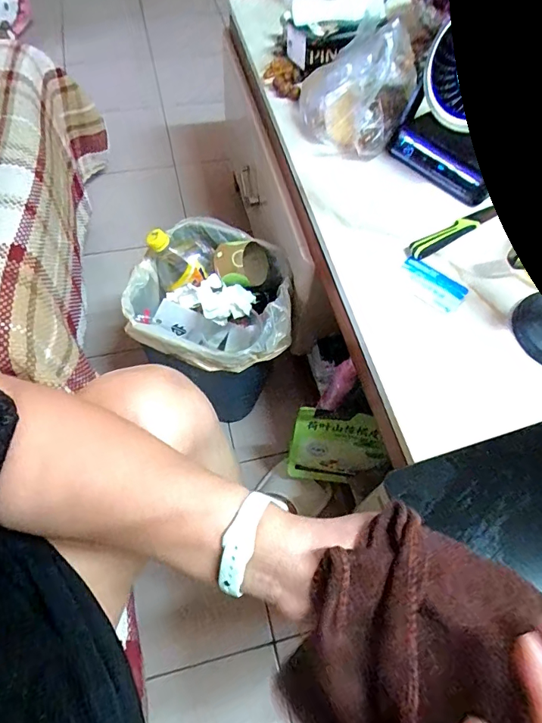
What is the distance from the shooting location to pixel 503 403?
1.471 ft

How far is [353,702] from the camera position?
0.775 feet

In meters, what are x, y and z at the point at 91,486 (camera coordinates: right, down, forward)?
(-0.117, 0.081, 0.284)

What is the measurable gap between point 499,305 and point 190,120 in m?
1.141

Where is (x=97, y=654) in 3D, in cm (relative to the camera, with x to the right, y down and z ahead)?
(-13.2, 22.2, 33.1)

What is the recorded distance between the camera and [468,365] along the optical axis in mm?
483

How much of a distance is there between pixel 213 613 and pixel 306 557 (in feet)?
1.809

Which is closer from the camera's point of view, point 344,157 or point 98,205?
point 344,157

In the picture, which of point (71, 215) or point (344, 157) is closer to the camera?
point (344, 157)

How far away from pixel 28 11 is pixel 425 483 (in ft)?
6.869

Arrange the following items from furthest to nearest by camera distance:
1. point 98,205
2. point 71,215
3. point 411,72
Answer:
point 98,205
point 71,215
point 411,72

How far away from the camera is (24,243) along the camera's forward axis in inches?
24.41

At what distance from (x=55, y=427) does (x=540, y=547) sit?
0.403 m

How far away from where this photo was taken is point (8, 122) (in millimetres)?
727

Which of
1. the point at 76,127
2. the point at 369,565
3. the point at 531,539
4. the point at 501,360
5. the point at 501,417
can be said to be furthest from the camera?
the point at 76,127

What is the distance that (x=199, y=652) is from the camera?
69.6 cm

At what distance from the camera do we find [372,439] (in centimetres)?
64.3

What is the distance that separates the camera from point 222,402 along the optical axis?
85.1 cm

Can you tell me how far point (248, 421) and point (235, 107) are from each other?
2.866ft

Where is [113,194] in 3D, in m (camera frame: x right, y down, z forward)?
(-0.441, -0.469, 1.229)

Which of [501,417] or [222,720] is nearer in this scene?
[501,417]

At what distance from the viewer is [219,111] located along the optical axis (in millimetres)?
1327

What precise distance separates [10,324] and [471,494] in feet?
1.817
